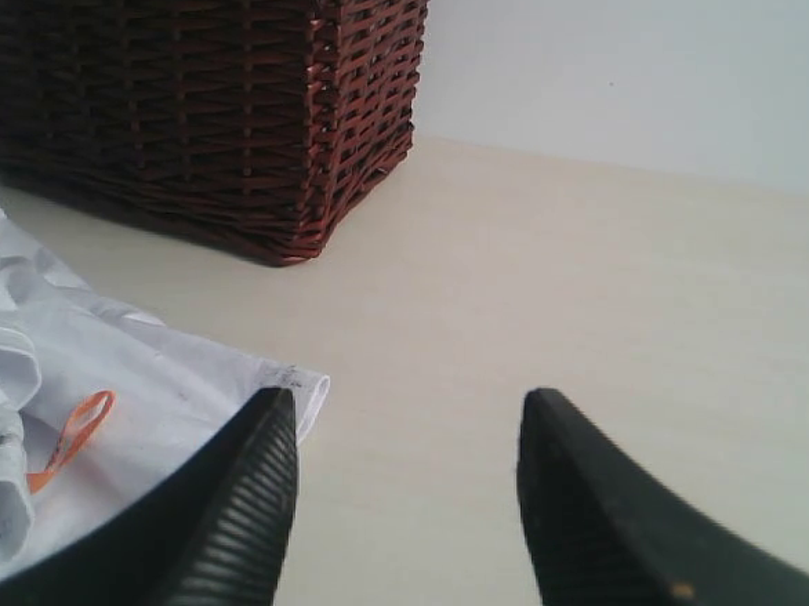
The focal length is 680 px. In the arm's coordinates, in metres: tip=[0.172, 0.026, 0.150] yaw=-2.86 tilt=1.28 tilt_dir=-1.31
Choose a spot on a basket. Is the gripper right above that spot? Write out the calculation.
Basket: at (203, 82)
Spot straight below the gripper: below the image
Error right in the image ≈ -0.111 m
Error up in the image ≈ 0.309 m
Image right, in the arm's axes = (cos(yaw), sin(yaw)) = (cos(-2.86), sin(-2.86)) = (-0.961, -0.278)
Image up, in the arm's axes = (-sin(yaw), cos(yaw)) = (0.278, -0.961)
Move = error right × image right + error up × image up = -0.111 × (-0.961, -0.278) + 0.309 × (0.278, -0.961) = (0.193, -0.266) m
Target = tip + move = (0.172, 0.026) + (0.193, -0.266) = (0.365, -0.240) m
Distance to move = √(0.193² + (-0.266)²) = 0.329 m
Lined up (within 0.02 m)? 0.329 ≥ 0.02, so no
